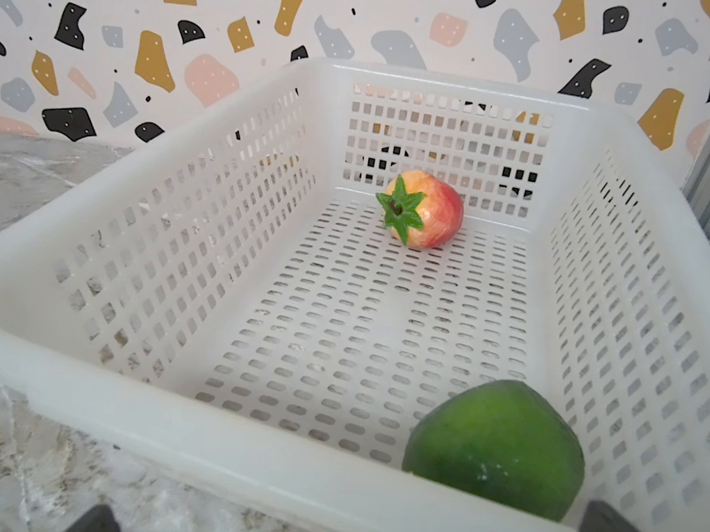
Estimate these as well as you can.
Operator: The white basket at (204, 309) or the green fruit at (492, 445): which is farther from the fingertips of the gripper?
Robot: The white basket
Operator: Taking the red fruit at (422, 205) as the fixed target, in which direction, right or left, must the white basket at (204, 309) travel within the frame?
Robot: Right
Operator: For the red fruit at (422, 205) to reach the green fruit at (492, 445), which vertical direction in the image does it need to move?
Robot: Down
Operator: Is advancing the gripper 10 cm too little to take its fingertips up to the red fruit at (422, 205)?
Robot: Yes
